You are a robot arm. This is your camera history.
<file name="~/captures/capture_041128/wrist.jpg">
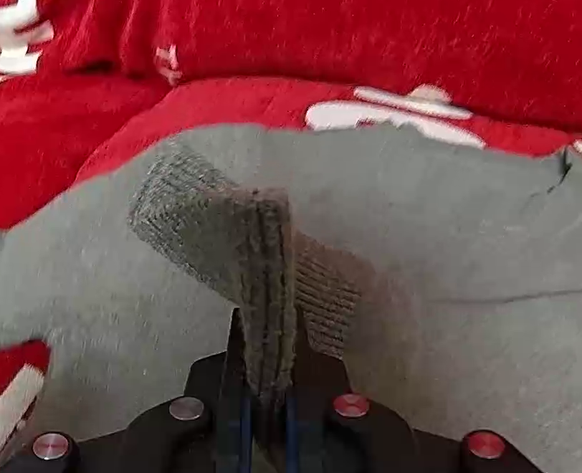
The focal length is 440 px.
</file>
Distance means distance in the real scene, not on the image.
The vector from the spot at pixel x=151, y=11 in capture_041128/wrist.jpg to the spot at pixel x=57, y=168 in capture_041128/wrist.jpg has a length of 0.166 m.
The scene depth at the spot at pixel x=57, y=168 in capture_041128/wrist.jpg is 0.333 m.
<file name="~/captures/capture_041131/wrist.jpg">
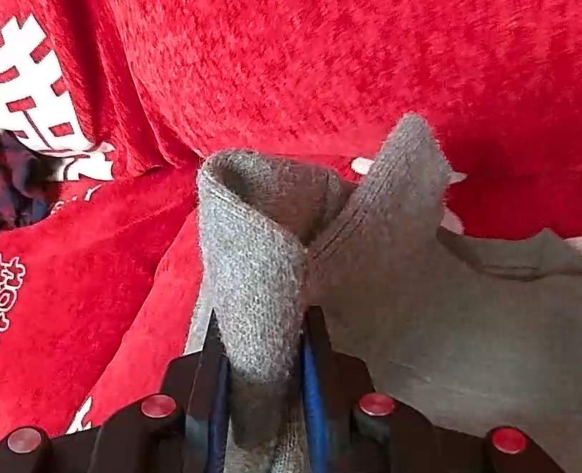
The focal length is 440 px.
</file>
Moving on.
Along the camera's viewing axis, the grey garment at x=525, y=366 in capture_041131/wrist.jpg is 0.161 m out.
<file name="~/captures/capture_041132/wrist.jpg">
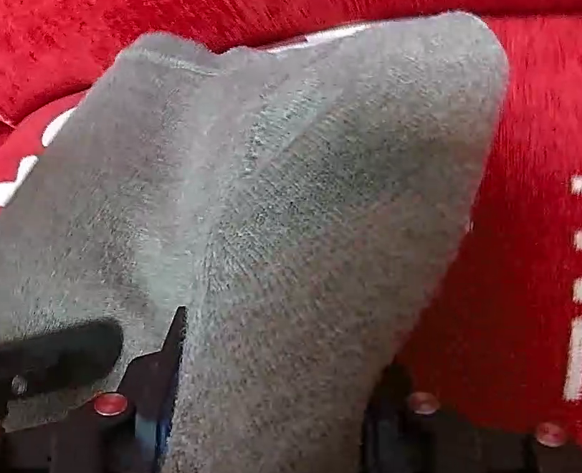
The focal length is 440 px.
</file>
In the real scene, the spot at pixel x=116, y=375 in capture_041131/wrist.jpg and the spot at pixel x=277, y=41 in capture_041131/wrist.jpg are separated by 0.326 m, point to point.
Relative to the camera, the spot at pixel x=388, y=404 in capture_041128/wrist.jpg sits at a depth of 0.171 m.
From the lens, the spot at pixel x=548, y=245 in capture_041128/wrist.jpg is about 0.219 m away.
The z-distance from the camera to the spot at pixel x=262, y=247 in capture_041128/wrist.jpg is 0.078 m.
